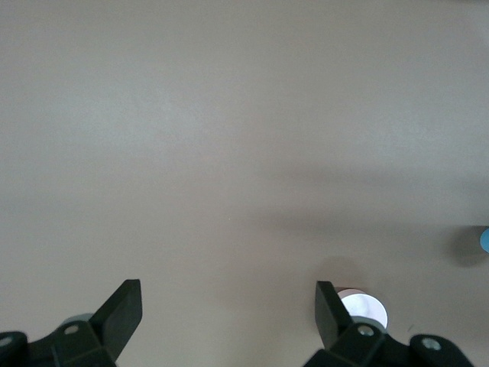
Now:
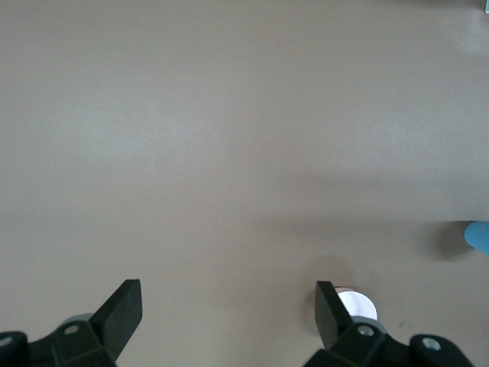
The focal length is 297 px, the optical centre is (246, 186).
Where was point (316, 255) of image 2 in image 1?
[327, 256]
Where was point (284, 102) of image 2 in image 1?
[301, 96]
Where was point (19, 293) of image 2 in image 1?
[23, 283]
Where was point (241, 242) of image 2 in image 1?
[251, 240]
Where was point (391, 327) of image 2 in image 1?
[398, 330]
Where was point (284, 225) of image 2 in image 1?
[296, 224]
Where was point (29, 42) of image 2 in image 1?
[37, 24]
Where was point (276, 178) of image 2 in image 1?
[290, 175]
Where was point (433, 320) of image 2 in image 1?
[444, 326]
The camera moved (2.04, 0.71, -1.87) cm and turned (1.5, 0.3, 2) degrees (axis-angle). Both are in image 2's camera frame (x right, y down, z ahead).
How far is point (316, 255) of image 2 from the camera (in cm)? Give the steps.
In image 1: (327, 256)
Lens distortion: small
Without the rotation = (327, 256) rotated by (-1.5, -0.3, -2) degrees = (328, 261)
Disparity in x = 328 - 316 = 12 px
Pixels from centre = 328 - 246 = 82 px
Depth = (focal length * move right - pixels from centre * move ahead) / disparity = (297 * 2.04 - 82 * (-1.87)) / 12 = (605.88 - (-153.34)) / 12 = 759.22 / 12 = 63.3 cm
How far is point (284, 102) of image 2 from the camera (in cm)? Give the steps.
In image 1: (301, 96)
Lens distortion: small
Without the rotation = (301, 96) rotated by (-1.5, -0.3, -2) degrees = (296, 103)
Disparity in x = 296 - 284 = 12 px
Pixels from centre = 296 - 246 = 50 px
Depth = (focal length * move right - pixels from centre * move ahead) / disparity = (297 * 2.04 - 50 * (-1.87)) / 12 = (605.88 - (-93.5)) / 12 = 699.38 / 12 = 58.3 cm
